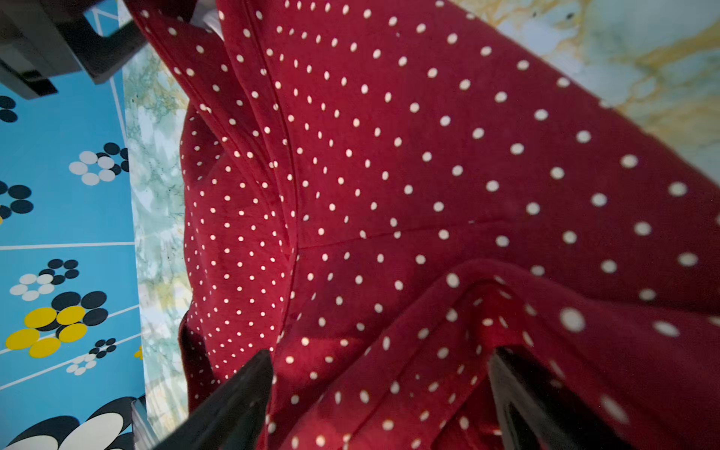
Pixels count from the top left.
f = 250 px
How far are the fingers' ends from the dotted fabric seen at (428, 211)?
6.2 centimeters

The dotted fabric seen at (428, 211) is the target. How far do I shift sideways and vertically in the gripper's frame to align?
right 2.4 centimeters / up 4.1 centimeters

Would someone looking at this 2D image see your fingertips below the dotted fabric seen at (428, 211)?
yes

